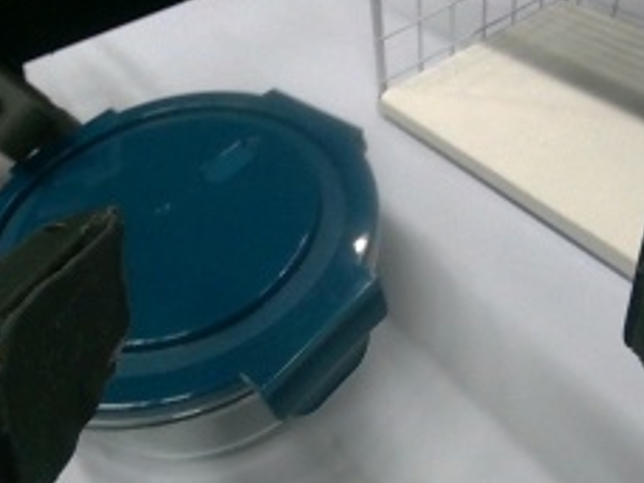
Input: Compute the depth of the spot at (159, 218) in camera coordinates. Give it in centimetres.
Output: 20.9 cm.
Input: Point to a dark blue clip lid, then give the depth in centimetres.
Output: (185, 244), 19.9 cm
